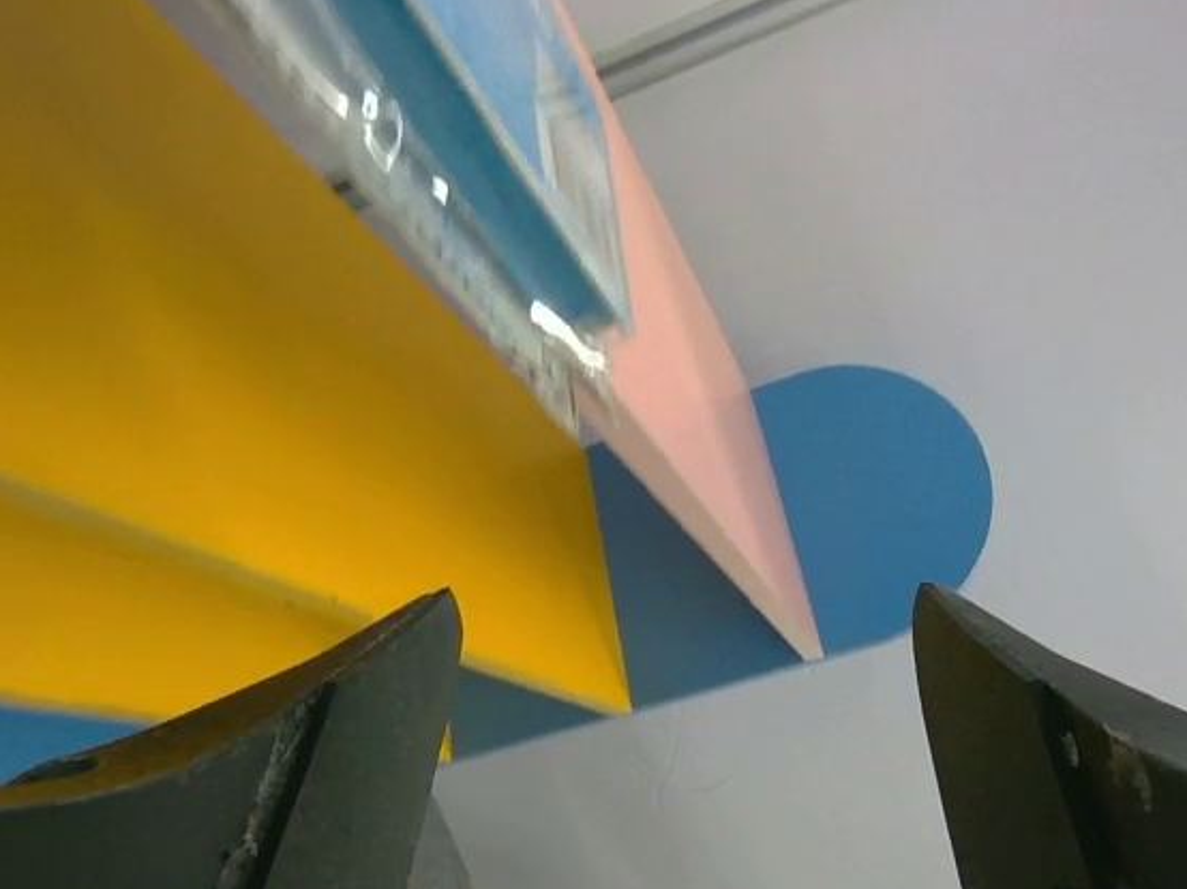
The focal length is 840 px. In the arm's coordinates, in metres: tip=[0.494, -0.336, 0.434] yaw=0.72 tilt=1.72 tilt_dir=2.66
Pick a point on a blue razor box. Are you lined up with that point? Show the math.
Blue razor box: pixel (478, 80)
Spot straight below the gripper: (58, 826)
Error right in the image ≈ -0.088 m, ignoring height (the point only appears right of the landing spot because of the viewpoint)
Error up in the image ≈ 0.015 m
Image right, in the arm's axes = (cos(yaw), sin(yaw)) = (cos(0.72), sin(0.72)) = (0.752, 0.659)
Image up, in the arm's axes = (-sin(yaw), cos(yaw)) = (-0.659, 0.752)
Move = error right * image right + error up * image up = -0.088 * (0.752, 0.659) + 0.015 * (-0.659, 0.752) = (-0.076, -0.047) m
New position = tip + move = (0.494, -0.336) + (-0.076, -0.047) = (0.418, -0.383) m
Distance to move = sqrt((-0.076)^2 + (-0.047)^2) = 0.089 m
Lined up (within 0.02 m)? 0.089 >= 0.02, so no
